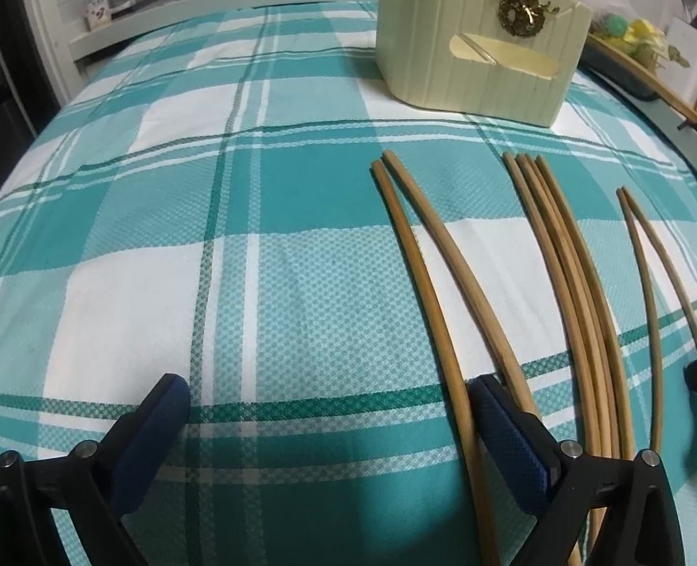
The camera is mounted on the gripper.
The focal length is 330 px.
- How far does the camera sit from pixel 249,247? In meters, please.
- 0.139 m or so.
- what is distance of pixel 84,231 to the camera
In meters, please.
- Close to 0.142 m.
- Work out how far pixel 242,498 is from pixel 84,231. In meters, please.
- Close to 0.163 m.
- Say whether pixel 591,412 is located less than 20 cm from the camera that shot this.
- Yes
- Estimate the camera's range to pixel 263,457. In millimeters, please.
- It's 94 mm away.
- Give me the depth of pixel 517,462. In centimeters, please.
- That's 7.3 cm.
